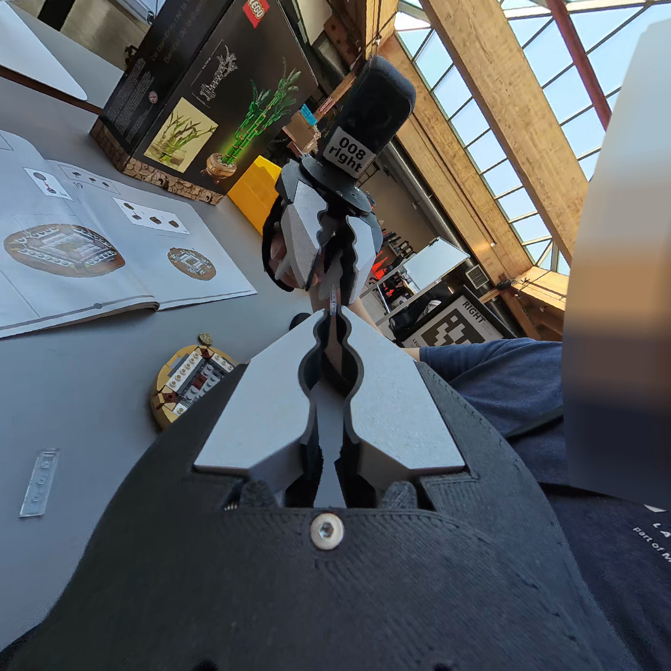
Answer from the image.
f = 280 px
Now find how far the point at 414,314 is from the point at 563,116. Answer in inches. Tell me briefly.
Straight line: 174.9 in.

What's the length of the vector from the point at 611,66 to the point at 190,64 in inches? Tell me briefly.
Estimated: 271.1 in.

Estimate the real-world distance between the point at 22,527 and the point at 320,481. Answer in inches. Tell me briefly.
Roughly 9.3 in.

